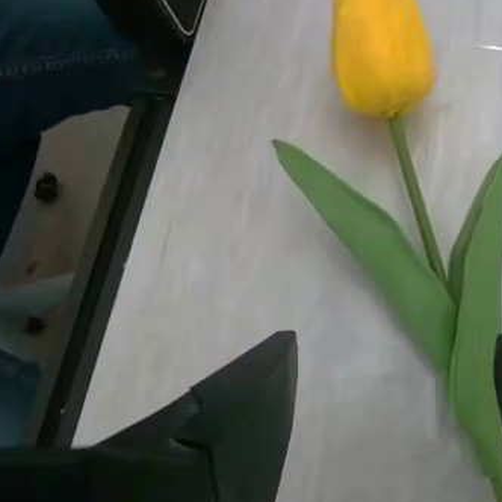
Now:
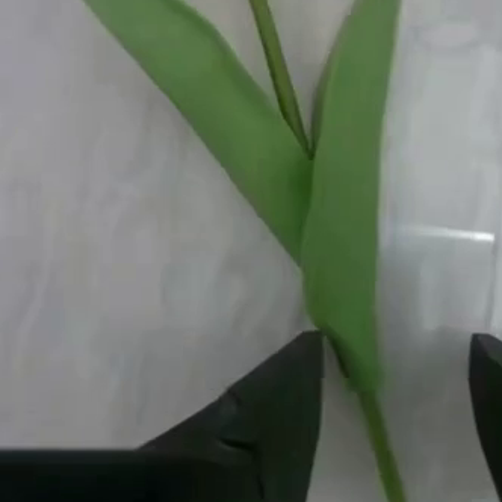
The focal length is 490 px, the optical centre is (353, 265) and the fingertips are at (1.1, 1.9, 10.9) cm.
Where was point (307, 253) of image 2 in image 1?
[455, 374]
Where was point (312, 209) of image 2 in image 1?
[457, 342]
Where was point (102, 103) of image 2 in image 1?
[301, 261]
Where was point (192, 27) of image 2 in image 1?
[379, 219]
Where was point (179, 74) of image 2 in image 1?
[367, 247]
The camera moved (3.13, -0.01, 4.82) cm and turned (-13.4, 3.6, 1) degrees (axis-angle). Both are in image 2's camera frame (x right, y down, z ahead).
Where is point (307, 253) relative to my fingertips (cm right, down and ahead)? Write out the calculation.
Match in image 1: (455, 374)
Lens distortion: small
Corrected for the turn = (455, 374) rotated by (13.4, -3.6, -1) degrees = (422, 256)
Disparity in x = 422 − 307 = 115 px
Pixels from centre = 422 − 353 = 69 px
Depth = (focal length × move right − pixels from centre × move ahead) ÷ disparity = (490 × 3.13 − 69 × 4.82) ÷ 115 = (1533.7 − 332.58) ÷ 115 = 1201.12 ÷ 115 = 10.4 cm
Right of the camera = (x − centre x) × depth ÷ focal length = (307 − 353) × 10.4 ÷ 490 = -1.0 cm
Down from the camera = (y − centre y) × depth ÷ focal length = (253 − 265) × 10.4 ÷ 490 = -0.3 cm
From the fingertips = (right, down, depth) − fingertips = (-1.0, -0.3, 10.4) − (1.1, 1.9, 10.9) = (-2.1, -2.2, -0.5) cm
Would closing now pinch that exact spot? no
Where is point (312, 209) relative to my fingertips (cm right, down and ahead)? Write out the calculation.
Match in image 1: (457, 342)
Lens distortion: small
Corrected for the turn = (457, 342) rotated by (13.4, -3.6, -1) degrees = (425, 225)
Disparity in x = 425 − 312 = 113 px
Pixels from centre = 425 − 353 = 72 px
Depth = (focal length × move right − pixels from centre × move ahead) ÷ disparity = (490 × 3.13 − 72 × 4.82) ÷ 113 = (1533.7 − 347.04) ÷ 113 = 1186.66 ÷ 113 = 10.5 cm
Right of the camera = (x − centre x) × depth ÷ focal length = (312 − 353) × 10.5 ÷ 490 = -0.9 cm
Down from the camera = (y − centre y) × depth ÷ focal length = (209 − 265) × 10.5 ÷ 490 = -1.2 cm
From the fingertips = (right, down, depth) − fingertips = (-0.9, -1.2, 10.5) − (1.1, 1.9, 10.9) = (-2.0, -3.1, -0.4) cm
Would closing now pinch that exact spot? no
